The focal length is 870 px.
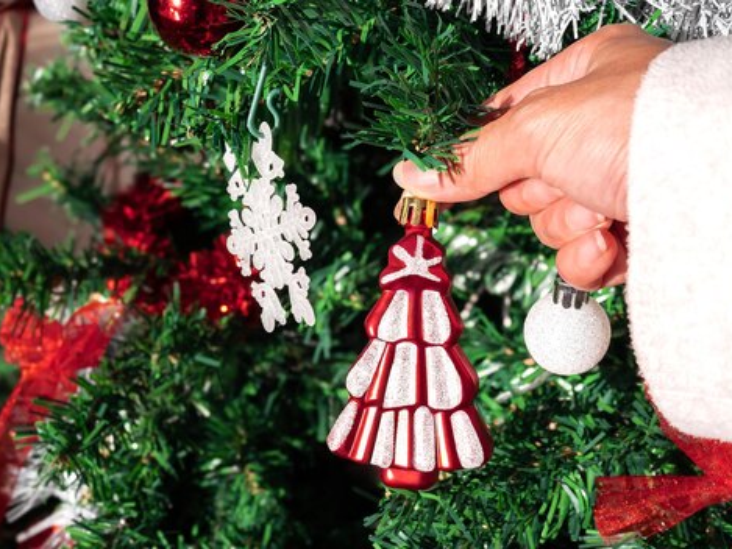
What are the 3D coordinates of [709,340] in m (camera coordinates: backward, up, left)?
(-0.35, -0.03, -0.14)

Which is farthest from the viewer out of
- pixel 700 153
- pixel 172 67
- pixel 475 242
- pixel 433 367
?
pixel 475 242

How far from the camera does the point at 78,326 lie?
0.70 m

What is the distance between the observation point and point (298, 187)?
0.65m

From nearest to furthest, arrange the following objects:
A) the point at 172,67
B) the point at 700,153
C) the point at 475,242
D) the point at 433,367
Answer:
1. the point at 700,153
2. the point at 433,367
3. the point at 172,67
4. the point at 475,242

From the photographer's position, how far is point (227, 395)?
0.69m

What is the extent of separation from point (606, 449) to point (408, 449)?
145 millimetres

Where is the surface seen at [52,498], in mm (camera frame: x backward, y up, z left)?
(-782, -196, 275)

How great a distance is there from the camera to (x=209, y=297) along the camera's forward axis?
666 mm

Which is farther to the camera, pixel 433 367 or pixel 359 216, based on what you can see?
pixel 359 216

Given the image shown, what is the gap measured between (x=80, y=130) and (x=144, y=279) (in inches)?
22.9

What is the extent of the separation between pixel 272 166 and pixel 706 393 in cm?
24

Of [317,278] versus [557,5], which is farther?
[317,278]

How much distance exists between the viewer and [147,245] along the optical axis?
737mm

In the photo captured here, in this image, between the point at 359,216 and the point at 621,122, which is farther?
the point at 359,216

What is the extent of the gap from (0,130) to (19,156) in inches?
16.3

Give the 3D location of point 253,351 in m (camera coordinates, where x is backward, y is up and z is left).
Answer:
(-0.69, -0.06, 0.09)

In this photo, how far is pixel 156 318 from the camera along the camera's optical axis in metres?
0.66

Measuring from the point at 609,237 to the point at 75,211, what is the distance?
0.57m

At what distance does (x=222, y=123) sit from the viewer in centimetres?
46

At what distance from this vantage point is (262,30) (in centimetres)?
43

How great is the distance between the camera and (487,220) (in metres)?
0.65

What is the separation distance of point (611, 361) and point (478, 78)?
0.22 meters
